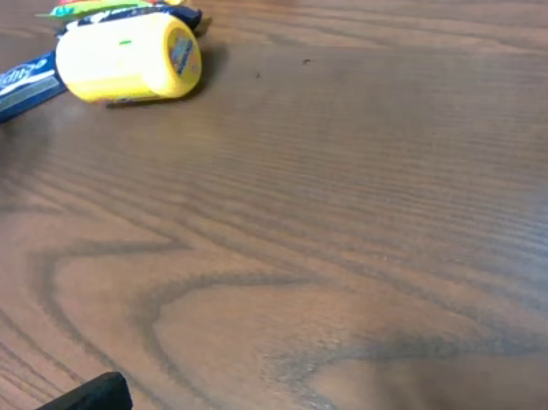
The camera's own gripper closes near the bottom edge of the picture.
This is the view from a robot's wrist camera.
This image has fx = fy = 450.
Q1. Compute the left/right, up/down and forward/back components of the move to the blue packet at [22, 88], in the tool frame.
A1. left 27.4 centimetres, up 3.7 centimetres, forward 32.5 centimetres

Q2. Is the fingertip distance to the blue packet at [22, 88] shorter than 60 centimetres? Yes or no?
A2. yes

